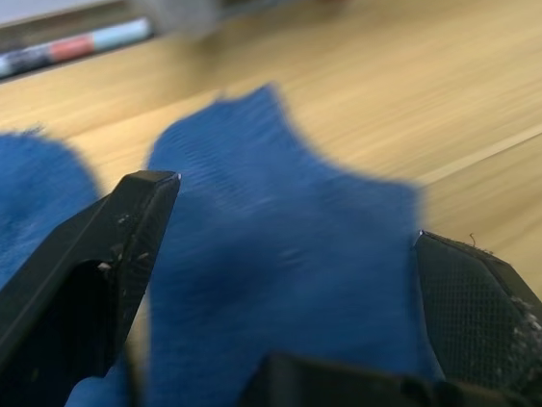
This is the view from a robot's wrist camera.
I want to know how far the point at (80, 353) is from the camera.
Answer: approx. 0.065 metres
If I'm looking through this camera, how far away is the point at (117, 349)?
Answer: approx. 0.071 metres
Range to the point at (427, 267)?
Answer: approx. 0.099 metres
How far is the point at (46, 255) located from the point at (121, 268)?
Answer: approx. 0.012 metres
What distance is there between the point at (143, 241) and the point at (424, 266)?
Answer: approx. 0.071 metres
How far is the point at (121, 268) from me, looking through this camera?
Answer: approx. 0.063 metres
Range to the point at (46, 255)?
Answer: approx. 0.062 metres
